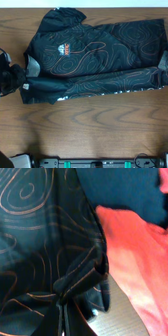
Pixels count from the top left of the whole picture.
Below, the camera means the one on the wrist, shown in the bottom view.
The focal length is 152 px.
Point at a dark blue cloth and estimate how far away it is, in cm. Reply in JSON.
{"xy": [119, 191], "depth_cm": 19.9}
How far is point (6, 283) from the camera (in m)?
0.227
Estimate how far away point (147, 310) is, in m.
0.199
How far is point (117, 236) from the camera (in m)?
0.191
